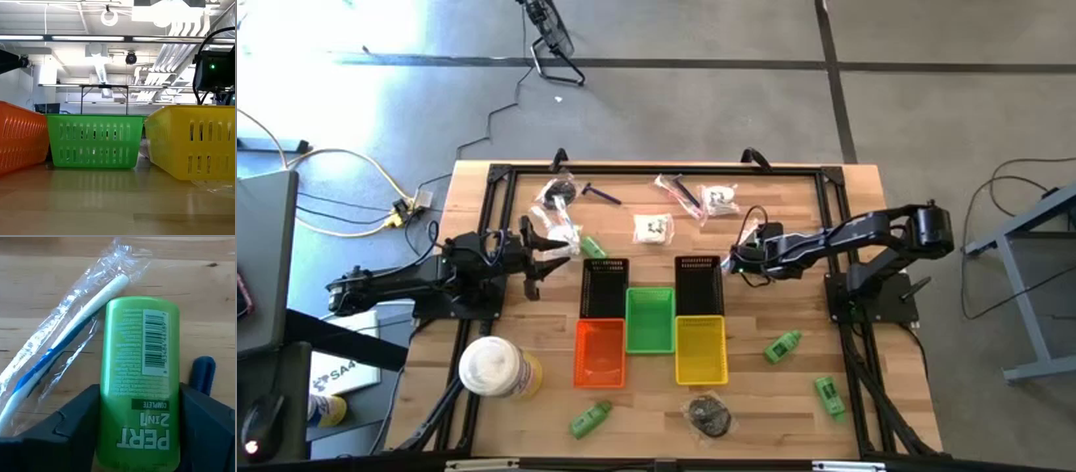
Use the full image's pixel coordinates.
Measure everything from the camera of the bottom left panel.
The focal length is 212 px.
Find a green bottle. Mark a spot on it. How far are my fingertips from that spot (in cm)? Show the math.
Where the fingertips would meet: at (140, 390), depth ≈ 10.9 cm
Green bottle: at (140, 374), depth ≈ 9.2 cm
Forward = object depth - fingertip depth = 9.2 - 10.9 = -1.7 cm
Right of the fingertips ≈ -0.2 cm
Down from the fingertips ≈ -1.0 cm
Total distance = √(forward² + right² + down²) = √((-1.7)² + (-0.2)² + (-1.0)²) = 2.0 cm
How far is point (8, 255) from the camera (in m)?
0.137
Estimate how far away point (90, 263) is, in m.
0.137
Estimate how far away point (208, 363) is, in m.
0.115
